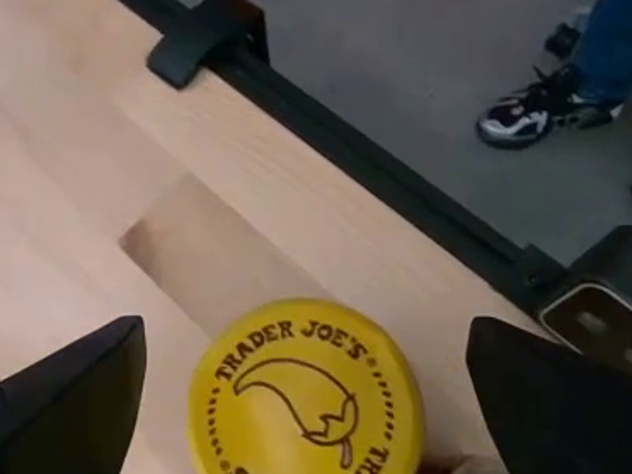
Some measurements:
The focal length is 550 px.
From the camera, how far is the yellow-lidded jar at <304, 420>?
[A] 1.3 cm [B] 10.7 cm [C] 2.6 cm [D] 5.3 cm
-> [B] 10.7 cm
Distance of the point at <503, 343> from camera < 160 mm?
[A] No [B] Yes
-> [B] Yes
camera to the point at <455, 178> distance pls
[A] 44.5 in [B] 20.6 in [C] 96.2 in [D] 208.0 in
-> [A] 44.5 in
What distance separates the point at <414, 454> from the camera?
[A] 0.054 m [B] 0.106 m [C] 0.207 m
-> [B] 0.106 m
